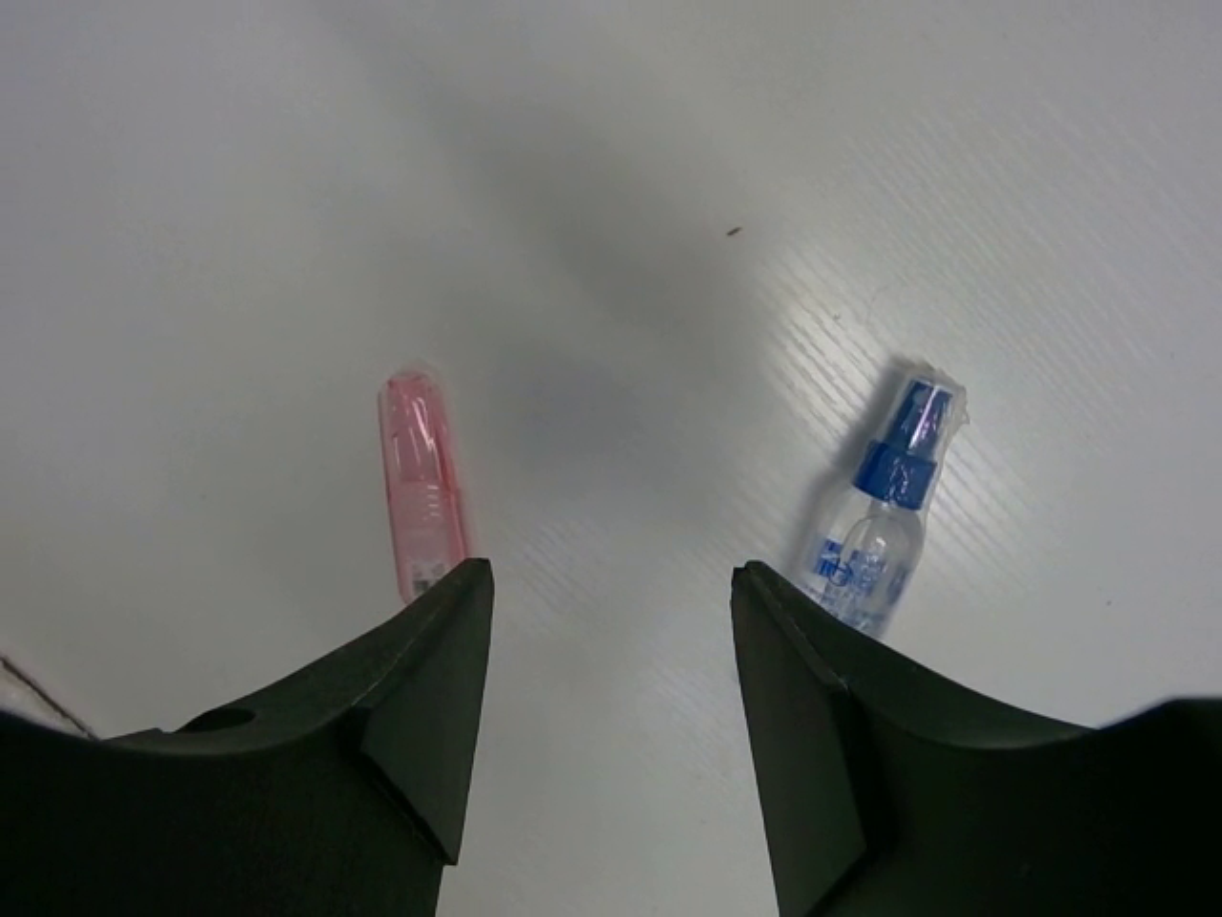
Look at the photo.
Prompt: For my lab report, what is the width of the blue cap?
Response: about 1.8 centimetres

Prompt: Tell me the distance between the pink marker at pixel [422, 486] and the blue cap at pixel [898, 469].
Response: about 15.9 centimetres

Prompt: In the real world, how long is the blue cap?
Response: about 4.0 centimetres

